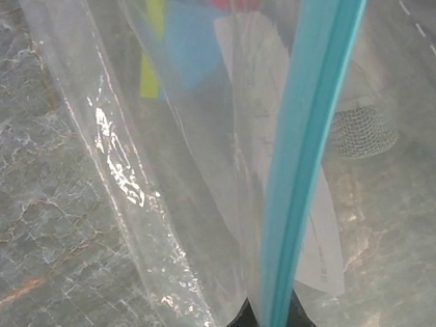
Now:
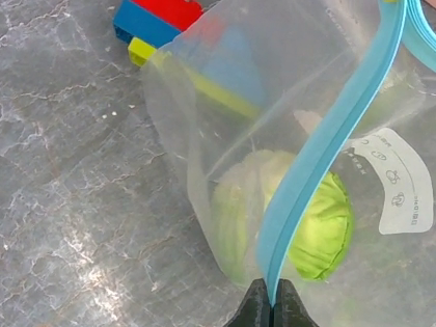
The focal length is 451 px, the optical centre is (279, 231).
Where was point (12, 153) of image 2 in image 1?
out of view
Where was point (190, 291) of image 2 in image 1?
[205, 261]
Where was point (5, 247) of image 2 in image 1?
out of view
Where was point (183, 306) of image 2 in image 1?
[194, 277]
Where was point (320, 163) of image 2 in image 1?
moved
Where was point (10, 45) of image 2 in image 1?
out of view
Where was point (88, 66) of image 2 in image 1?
out of view
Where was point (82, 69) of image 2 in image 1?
out of view
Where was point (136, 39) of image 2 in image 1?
out of view
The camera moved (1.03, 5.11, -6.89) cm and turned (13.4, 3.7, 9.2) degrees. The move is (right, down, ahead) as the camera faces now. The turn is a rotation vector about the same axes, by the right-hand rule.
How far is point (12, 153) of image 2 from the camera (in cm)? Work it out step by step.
In image 1: out of view, so can't triangulate
Estimated depth: about 31.0 cm
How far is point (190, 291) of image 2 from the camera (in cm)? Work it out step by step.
In image 1: (205, 261)
Lens distortion: small
Corrected for the turn = (205, 261) rotated by (-13.4, -3.7, -9.2) degrees = (185, 386)
Disparity in y = 386 - 291 = 95 px
Pixels from centre = 386 - 231 = 155 px
Depth = (focal length * move down - pixels from centre * move ahead) / disparity = (451 * 5.11 - 155 * (-6.89)) / 95 = (2304.61 - (-1067.95)) / 95 = 3372.56 / 95 = 35.5 cm
